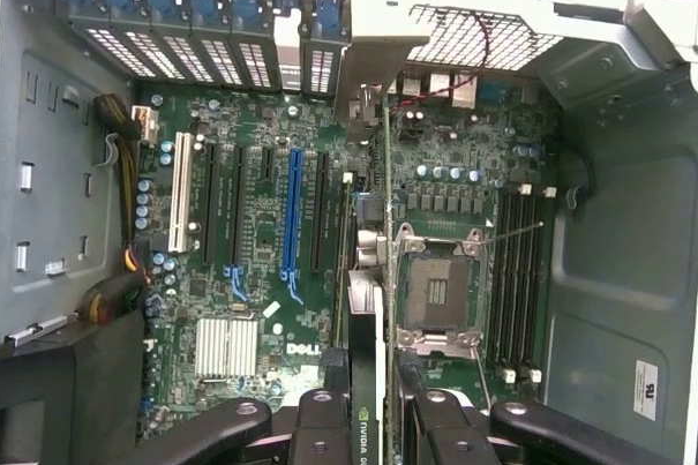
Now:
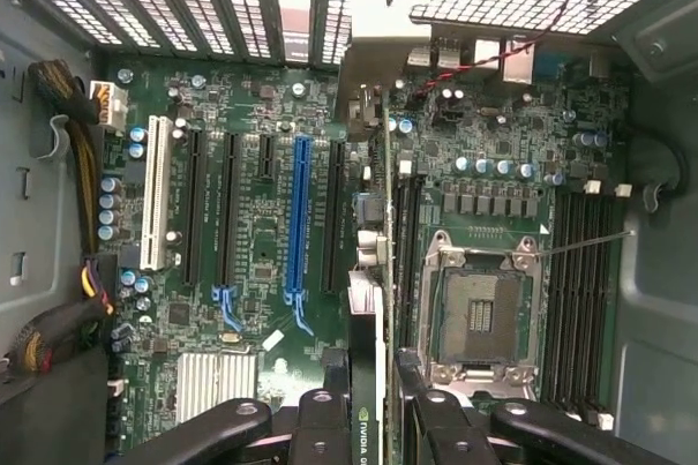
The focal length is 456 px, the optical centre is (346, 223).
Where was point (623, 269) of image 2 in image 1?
[553, 256]
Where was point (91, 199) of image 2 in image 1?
[130, 196]
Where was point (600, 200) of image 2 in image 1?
[534, 199]
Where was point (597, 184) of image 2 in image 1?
[528, 186]
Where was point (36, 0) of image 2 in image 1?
[99, 50]
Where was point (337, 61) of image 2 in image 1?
[323, 90]
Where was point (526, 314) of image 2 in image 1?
[475, 291]
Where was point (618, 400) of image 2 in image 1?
[548, 360]
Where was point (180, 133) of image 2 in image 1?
[200, 145]
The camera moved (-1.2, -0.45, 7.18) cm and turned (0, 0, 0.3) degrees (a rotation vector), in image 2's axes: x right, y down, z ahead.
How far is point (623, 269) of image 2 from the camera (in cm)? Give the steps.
Same point in image 1: (553, 256)
Lens distortion: small
With the camera's turn undone = (553, 256) rotated by (0, 0, -0.3) degrees = (553, 255)
Disparity in x = 553 - 623 = -70 px
Pixels from centre = 553 - 346 = 207 px
Depth = (focal length * move right - pixels from centre * move ahead) / disparity = (456 * (-1.2) - 207 * 7.18) / (-70) = (-547.2 - 1486.26) / (-70) = -2033.46 / (-70) = 29.0 cm
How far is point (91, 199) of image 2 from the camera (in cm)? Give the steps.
Same point in image 1: (130, 196)
Lens distortion: small
With the camera's turn undone = (130, 196) rotated by (0, 0, -0.3) degrees = (130, 197)
Disparity in x = 130 - 91 = 39 px
Pixels from centre = 130 - 346 = -216 px
Depth = (focal length * move right - pixels from centre * move ahead) / disparity = (456 * (-1.2) - (-216) * 7.18) / 39 = (-547.2 - (-1550.88)) / 39 = 1003.68 / 39 = 25.7 cm
